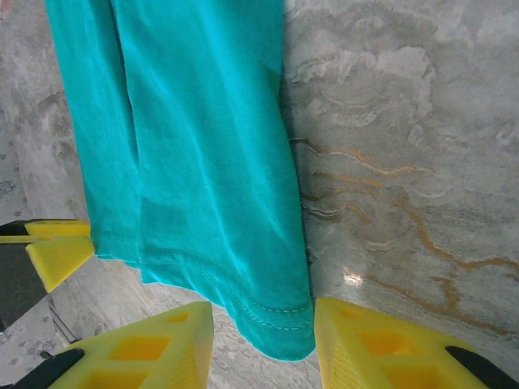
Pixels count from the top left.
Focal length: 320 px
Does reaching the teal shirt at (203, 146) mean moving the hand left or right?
left
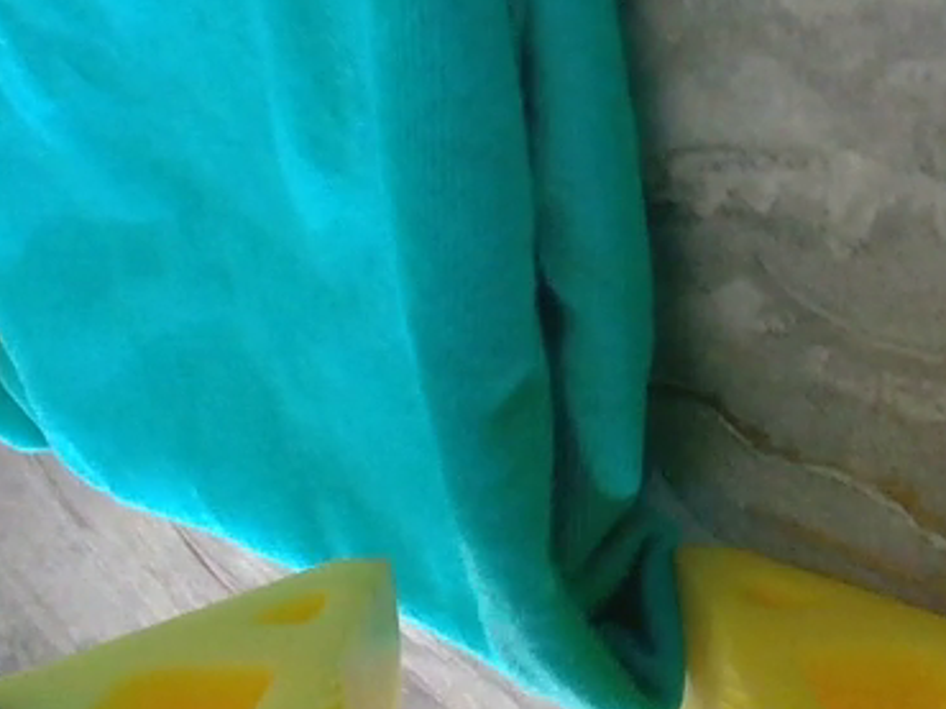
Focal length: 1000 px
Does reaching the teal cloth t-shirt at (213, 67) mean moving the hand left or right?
left
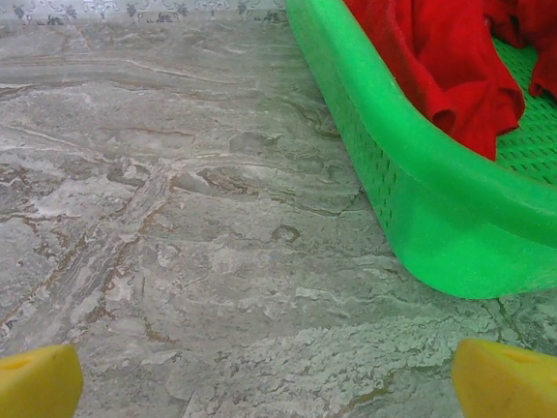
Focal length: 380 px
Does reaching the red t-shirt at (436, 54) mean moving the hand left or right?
right
